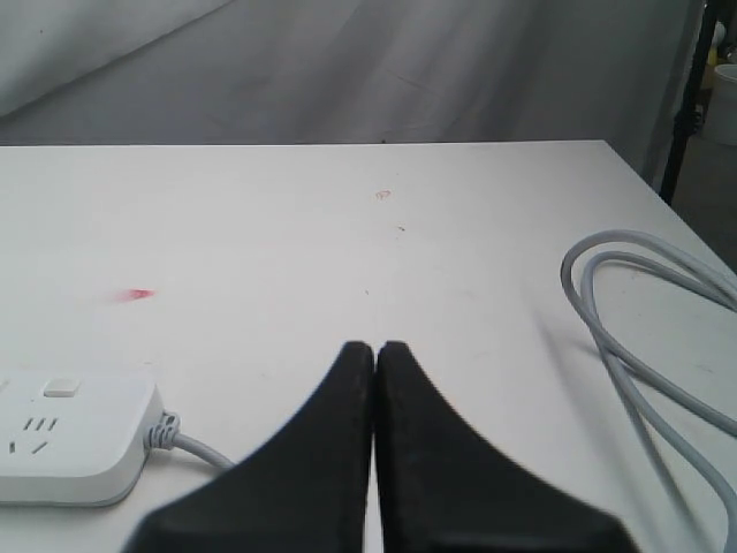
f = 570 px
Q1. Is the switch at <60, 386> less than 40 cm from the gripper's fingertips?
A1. Yes

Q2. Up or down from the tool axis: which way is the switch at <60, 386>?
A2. Down

